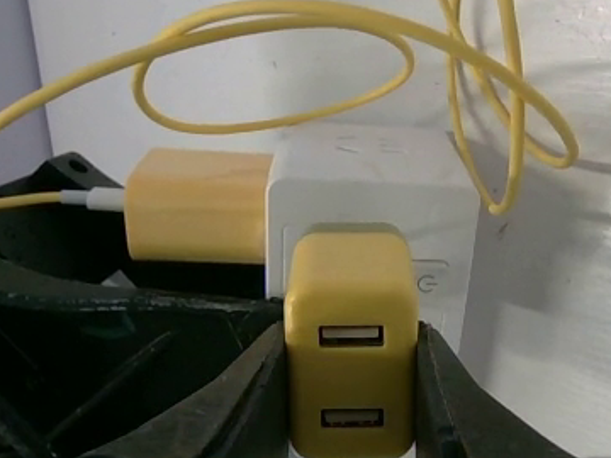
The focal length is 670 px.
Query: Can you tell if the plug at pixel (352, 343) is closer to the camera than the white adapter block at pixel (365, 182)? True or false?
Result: true
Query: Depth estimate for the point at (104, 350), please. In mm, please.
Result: about 202 millimetres
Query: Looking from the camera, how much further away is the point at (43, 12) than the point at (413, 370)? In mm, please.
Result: about 488 millimetres
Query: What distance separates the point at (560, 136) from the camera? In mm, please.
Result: about 196 millimetres
